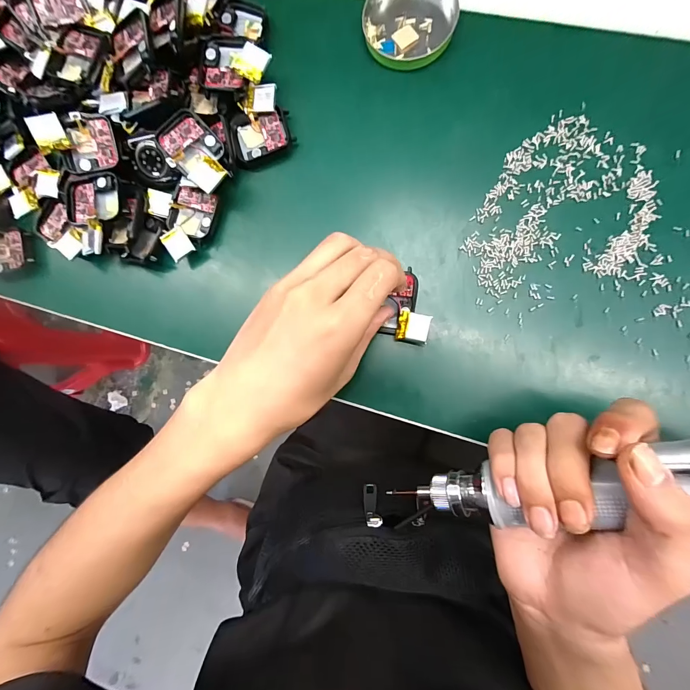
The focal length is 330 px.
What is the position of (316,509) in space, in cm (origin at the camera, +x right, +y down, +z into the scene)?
(-3.0, 17.5, 34.8)

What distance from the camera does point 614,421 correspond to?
14.7 centimetres

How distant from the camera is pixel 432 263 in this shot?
237 millimetres

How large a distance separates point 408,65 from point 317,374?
0.241m

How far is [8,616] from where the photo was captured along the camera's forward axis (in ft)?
0.688

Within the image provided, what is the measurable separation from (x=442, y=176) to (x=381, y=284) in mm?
124

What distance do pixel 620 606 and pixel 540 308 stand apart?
162 mm

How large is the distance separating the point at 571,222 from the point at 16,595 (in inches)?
17.45

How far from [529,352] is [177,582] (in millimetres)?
1389

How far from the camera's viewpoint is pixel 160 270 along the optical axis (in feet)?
0.866

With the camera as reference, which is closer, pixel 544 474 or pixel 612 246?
pixel 544 474

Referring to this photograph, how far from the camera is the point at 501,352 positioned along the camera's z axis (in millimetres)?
228

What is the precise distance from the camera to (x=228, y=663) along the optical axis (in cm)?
28.2

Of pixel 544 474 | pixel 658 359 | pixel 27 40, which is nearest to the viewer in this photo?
pixel 544 474

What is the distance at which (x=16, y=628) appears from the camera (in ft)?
0.672

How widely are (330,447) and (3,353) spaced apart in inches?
31.35

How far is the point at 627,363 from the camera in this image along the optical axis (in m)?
0.217

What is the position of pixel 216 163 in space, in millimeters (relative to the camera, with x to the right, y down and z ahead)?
(-90, -127, 230)

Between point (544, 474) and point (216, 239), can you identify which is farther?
point (216, 239)

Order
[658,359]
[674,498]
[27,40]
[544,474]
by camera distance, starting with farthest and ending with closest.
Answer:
[27,40] → [658,359] → [544,474] → [674,498]

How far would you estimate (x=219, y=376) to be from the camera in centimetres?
18.8

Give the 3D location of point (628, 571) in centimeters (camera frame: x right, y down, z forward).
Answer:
(12.2, 9.8, 14.1)
